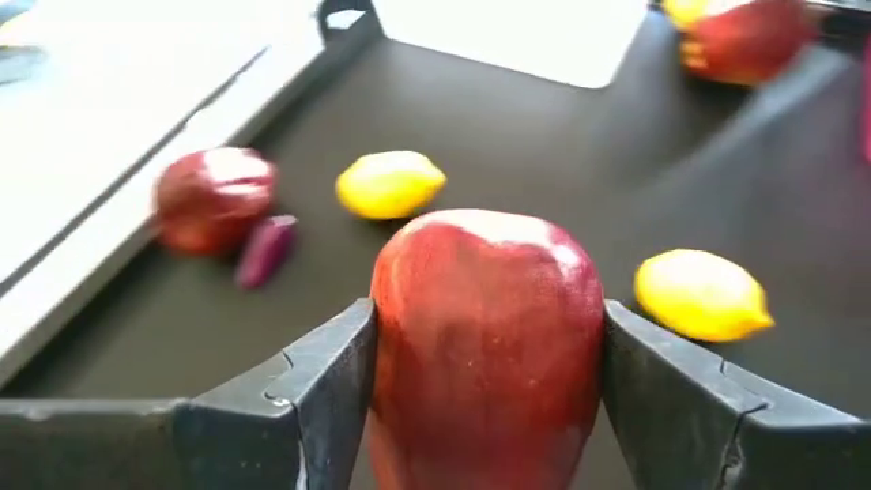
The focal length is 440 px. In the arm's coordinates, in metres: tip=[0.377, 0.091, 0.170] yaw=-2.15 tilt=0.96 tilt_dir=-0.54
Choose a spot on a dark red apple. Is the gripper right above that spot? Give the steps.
Dark red apple: pixel (489, 334)
Where the gripper would land: (480, 326)
Gap right in the image ≈ 0.001 m
Gap up in the image ≈ -0.010 m
Image right, in the arm's axes = (cos(yaw), sin(yaw)) = (cos(-2.15), sin(-2.15)) = (-0.547, -0.837)
Image up, in the arm's axes = (-sin(yaw), cos(yaw)) = (0.837, -0.547)
Move = gap right * image right + gap up * image up = 0.001 * (-0.547, -0.837) + (-0.010) * (0.837, -0.547) = (-0.009, 0.005) m
Goal = tip + move = (0.377, 0.091) + (-0.009, 0.005) = (0.368, 0.096) m
Distance to move = sqrt((-0.009)^2 + 0.005^2) = 0.010 m
Lined up (within 0.02 m)? 0.010 < 0.02, so yes
